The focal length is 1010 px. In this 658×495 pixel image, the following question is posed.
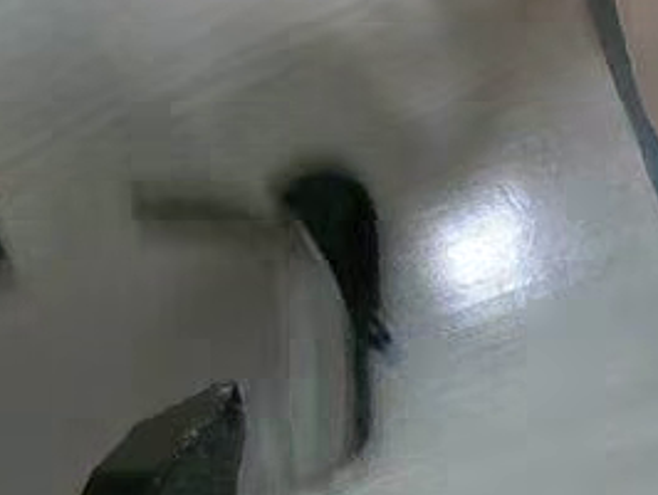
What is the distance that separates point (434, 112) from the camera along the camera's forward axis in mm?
584

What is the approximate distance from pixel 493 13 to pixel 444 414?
0.788 ft

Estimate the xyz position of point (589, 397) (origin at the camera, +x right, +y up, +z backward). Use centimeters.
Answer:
(16.0, -9.1, -59.3)

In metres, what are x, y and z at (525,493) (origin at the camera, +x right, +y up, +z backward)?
(0.125, -0.156, -0.616)

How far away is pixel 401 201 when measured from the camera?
593mm

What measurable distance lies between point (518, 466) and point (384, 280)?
14.4 cm

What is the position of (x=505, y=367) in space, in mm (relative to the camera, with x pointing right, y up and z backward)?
(108, -73, -597)

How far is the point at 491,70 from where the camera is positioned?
577 millimetres

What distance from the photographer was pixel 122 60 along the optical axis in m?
0.60

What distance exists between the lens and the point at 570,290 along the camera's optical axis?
589 millimetres

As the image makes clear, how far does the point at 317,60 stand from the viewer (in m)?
0.59

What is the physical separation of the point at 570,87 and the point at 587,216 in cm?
7.6

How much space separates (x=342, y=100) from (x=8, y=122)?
0.20 m

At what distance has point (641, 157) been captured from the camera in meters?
0.58

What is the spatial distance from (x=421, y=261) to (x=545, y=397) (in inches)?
4.42

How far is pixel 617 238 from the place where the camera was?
1.913 feet

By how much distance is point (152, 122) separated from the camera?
0.60 meters

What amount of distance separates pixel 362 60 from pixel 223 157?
0.323 ft
